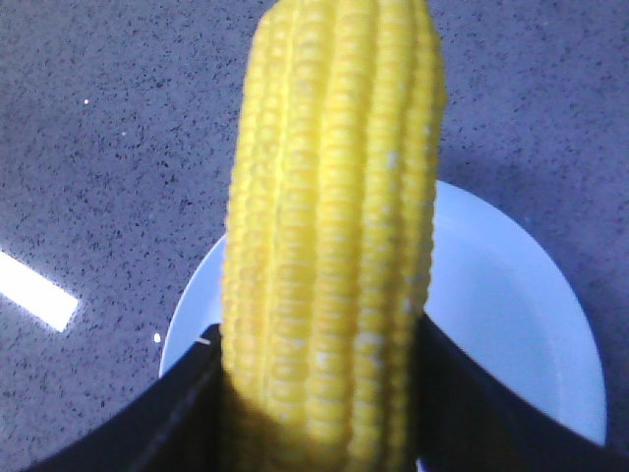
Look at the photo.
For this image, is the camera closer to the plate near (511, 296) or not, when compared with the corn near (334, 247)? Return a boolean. False
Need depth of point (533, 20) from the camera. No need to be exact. Somewhere near 27 cm.
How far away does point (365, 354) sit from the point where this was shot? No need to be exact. Maybe 9 cm.
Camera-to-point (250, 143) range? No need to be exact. Looks like 10 cm.
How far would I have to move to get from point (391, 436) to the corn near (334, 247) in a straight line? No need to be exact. Estimated: 4 cm.
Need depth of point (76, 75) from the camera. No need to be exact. That's 35 cm.
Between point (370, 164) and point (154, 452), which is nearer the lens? Point (154, 452), it seems.
